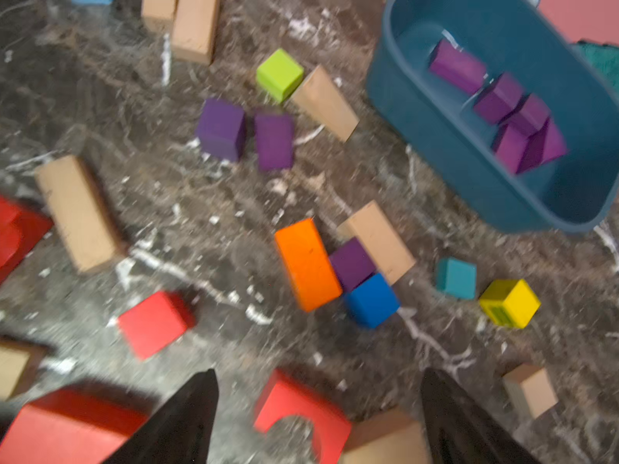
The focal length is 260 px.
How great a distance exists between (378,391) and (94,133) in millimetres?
296

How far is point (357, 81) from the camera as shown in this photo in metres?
0.270

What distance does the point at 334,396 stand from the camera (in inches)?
7.98

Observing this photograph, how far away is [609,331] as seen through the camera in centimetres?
27.1

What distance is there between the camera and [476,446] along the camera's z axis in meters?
0.061

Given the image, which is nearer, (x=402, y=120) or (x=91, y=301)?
(x=91, y=301)

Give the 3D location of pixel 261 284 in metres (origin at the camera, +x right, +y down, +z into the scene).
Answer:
(-0.038, 0.039, 0.209)

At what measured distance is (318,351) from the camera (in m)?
0.207

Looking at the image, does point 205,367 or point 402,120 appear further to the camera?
point 402,120

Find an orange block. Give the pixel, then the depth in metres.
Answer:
[306,265], 0.190 metres

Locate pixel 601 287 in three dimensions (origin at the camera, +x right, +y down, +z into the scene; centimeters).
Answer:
(32.7, 5.8, 28.1)

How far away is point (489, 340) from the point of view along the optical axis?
240 millimetres

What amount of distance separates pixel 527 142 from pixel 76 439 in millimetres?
441

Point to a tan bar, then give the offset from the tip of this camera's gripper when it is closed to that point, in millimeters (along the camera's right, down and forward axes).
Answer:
(384, 241), offset (57, -46, 113)

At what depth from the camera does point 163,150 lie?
0.706 feet

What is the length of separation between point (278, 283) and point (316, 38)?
0.233m

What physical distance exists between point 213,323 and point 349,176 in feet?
0.542

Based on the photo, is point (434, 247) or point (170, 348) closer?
point (170, 348)

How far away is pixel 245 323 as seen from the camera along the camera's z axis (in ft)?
0.659

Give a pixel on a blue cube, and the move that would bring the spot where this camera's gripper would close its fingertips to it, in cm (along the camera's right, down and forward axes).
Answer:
(371, 301), offset (4.4, -0.4, 10.0)
